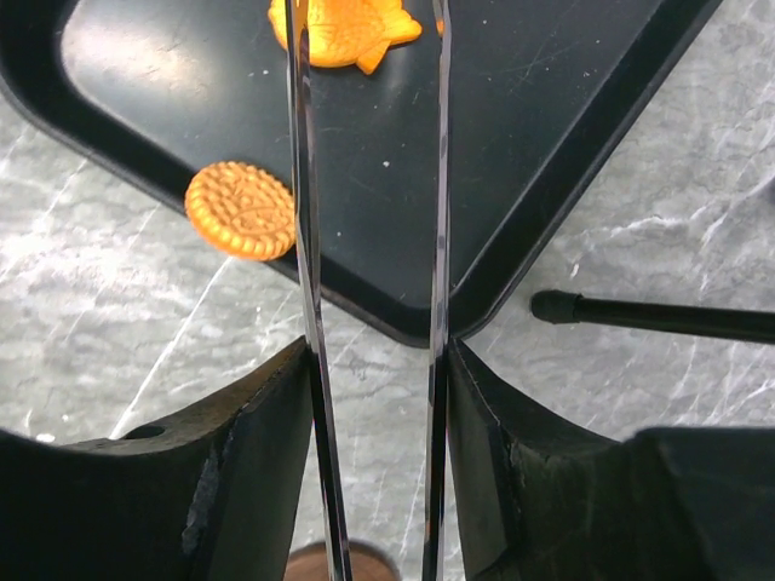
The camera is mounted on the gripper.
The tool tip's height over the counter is 0.10 metres.
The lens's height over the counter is 0.24 metres.
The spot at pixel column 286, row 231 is 0.03 metres above the counter.
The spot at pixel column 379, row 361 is 0.00 metres above the counter.
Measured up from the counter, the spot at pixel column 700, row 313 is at 0.08 metres.
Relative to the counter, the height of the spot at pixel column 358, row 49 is 0.02 metres.
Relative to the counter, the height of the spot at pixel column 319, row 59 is 0.02 metres.
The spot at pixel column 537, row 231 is 0.02 metres above the counter.
